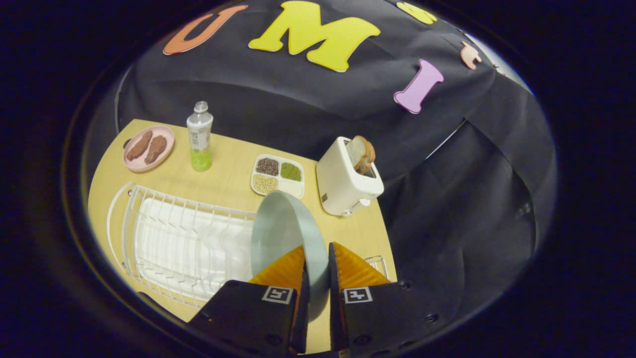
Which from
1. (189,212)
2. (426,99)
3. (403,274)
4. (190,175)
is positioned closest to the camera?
(189,212)

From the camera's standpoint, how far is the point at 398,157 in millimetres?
764

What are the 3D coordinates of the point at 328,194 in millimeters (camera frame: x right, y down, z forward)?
(16, 37, 466)

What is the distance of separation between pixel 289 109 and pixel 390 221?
89.4 centimetres

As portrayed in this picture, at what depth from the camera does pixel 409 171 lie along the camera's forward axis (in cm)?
86.5

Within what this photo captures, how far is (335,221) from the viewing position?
486 mm

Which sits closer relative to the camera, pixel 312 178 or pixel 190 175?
pixel 190 175

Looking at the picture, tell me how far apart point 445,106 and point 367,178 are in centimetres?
64.0

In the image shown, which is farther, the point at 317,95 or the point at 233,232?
the point at 317,95

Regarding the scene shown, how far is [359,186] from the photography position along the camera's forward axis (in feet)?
1.30

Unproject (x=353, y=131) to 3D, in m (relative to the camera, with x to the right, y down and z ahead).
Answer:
(0.124, -0.244, 0.615)

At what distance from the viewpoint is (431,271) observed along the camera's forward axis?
55.2cm

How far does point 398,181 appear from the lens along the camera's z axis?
939 millimetres

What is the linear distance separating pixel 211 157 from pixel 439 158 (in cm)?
105.8

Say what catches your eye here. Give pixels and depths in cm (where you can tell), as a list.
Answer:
- wire basket (377, 263)
- wooden table (228, 174): 41.8 cm
- pale grey-green plate (282, 233)
- white toaster (345, 184): 40.3 cm
- white wire dish rack (184, 243)

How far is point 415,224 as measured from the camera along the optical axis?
762 millimetres

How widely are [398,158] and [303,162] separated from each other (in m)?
0.50

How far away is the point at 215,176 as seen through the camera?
0.39 meters
